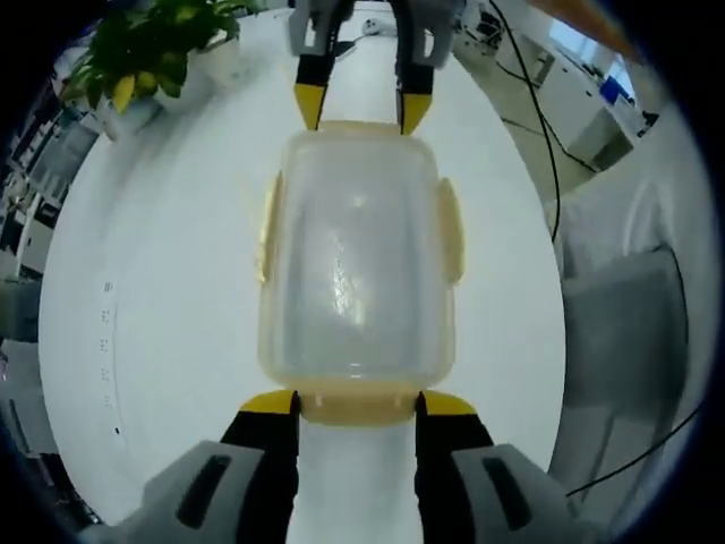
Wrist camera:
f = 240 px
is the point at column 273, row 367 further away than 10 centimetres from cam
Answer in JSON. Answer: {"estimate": true}
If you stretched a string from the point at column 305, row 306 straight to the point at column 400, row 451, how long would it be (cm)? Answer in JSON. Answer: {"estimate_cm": 15.3}
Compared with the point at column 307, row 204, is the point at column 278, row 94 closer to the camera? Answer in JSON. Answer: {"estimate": false}
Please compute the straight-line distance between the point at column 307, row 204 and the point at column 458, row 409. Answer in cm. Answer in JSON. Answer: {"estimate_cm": 18.6}
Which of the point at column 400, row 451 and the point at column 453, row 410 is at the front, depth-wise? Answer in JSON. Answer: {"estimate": "point at column 453, row 410"}
